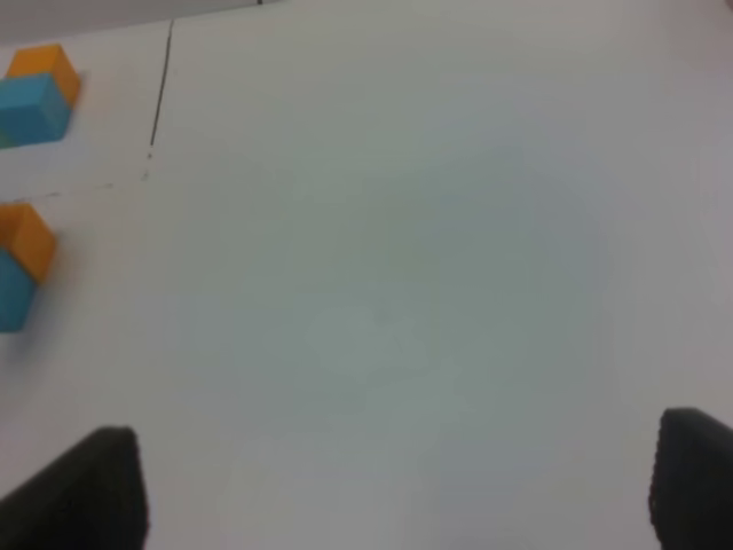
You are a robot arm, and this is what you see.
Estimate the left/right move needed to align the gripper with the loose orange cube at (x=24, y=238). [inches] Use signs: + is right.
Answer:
-8.3
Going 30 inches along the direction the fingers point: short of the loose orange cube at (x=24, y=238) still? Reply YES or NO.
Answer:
NO.
